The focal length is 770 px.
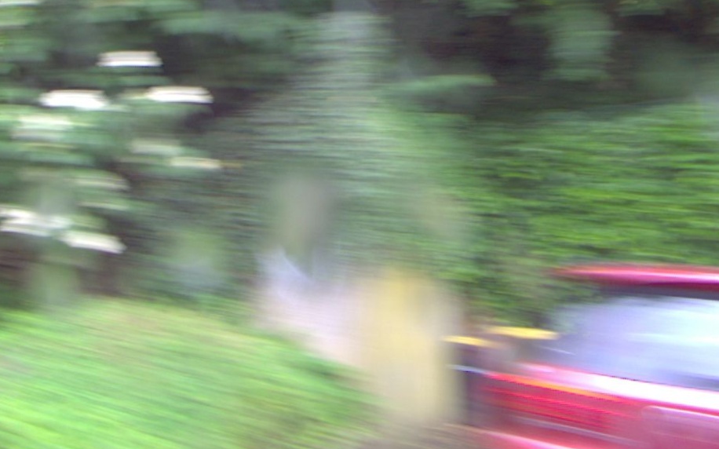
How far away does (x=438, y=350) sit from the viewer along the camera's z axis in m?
8.52

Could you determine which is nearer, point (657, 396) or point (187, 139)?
point (657, 396)

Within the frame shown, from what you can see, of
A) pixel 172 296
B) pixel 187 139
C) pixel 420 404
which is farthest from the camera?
pixel 420 404

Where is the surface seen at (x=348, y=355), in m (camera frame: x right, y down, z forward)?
(-0.10, 1.00, 6.18)

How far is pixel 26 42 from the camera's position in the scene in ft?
16.4

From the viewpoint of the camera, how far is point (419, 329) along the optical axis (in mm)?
7756

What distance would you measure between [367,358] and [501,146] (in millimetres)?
3814

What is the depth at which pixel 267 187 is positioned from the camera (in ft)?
21.3

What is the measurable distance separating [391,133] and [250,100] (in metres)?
1.41

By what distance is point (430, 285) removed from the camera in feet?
27.3

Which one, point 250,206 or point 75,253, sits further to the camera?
point 250,206

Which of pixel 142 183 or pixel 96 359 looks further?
pixel 142 183

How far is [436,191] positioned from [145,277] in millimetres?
3313

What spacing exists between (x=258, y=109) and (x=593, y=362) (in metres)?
4.04

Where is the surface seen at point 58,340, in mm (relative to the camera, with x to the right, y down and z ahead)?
(-1814, 673, 4445)

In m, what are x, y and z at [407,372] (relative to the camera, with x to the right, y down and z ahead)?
(0.43, 1.32, 7.28)

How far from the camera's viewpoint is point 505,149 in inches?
357

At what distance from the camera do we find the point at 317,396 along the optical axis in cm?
528

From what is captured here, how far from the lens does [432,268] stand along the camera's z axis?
26.2 feet

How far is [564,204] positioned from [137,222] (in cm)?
469

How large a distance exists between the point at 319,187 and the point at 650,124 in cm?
420

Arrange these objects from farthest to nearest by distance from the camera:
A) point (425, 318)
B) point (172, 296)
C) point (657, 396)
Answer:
point (425, 318), point (172, 296), point (657, 396)

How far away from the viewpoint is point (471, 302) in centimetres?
948
